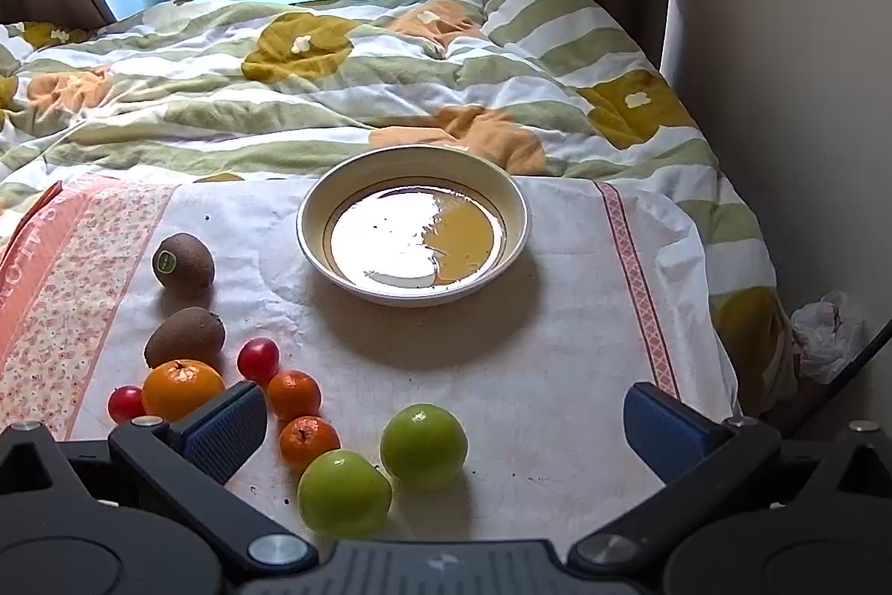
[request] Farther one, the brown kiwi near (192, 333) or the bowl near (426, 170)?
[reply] The bowl.
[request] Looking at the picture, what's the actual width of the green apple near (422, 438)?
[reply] 5.2 cm.
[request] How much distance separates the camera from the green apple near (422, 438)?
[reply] 31.8 cm.
